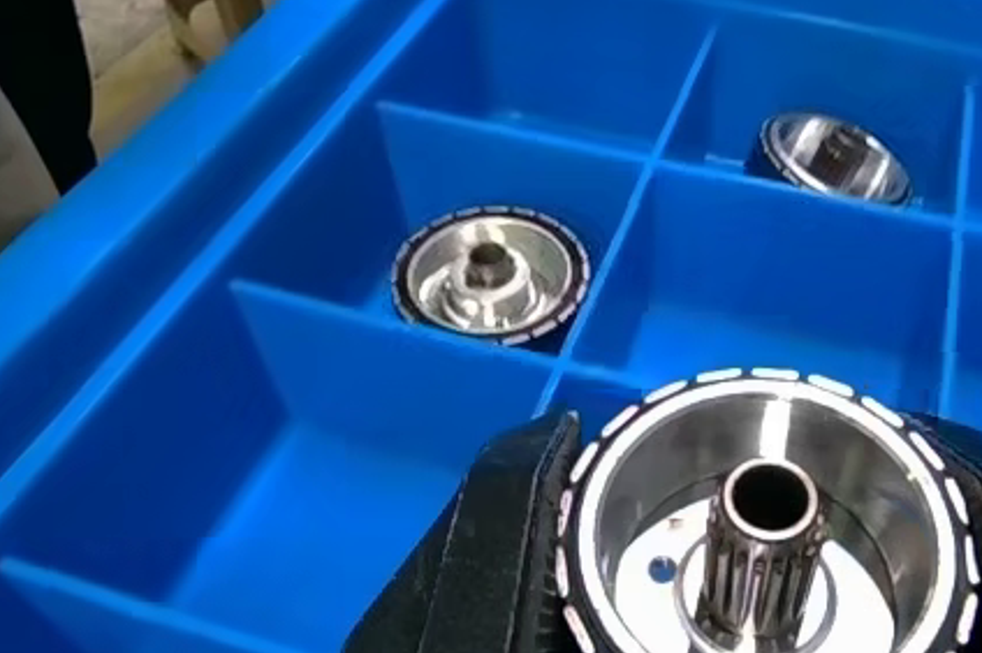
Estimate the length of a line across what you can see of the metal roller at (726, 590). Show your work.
Real size: about 3.3 cm
Edges: (561, 590), (973, 590)
Size in pixels = 973 - 561 = 412 px
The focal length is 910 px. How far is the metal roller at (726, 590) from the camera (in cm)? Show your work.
Depth = focal length * real size / size in pixels = 910 * 3.3 / 412 = 7.3 cm
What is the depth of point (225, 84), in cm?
14.5
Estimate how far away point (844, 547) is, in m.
0.084
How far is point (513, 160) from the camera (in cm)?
16.4
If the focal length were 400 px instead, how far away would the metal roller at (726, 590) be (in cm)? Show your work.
Depth = focal length * real size / size in pixels = 400 * 3.3 / 412 = 3.2 cm
